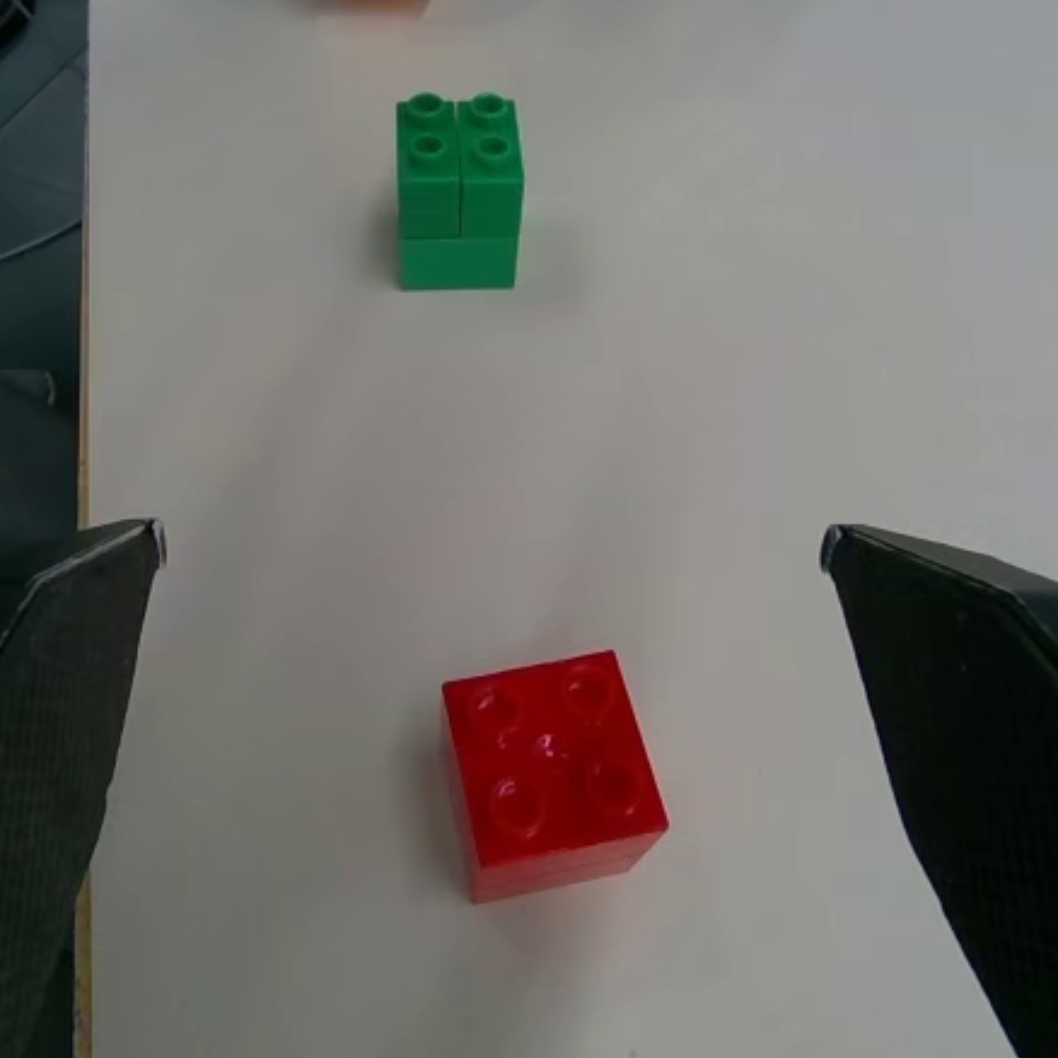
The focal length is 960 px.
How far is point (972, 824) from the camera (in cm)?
7.5
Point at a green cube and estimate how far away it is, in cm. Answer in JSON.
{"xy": [489, 121], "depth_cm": 22.7}
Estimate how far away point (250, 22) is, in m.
0.318
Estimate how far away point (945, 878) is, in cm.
7.9
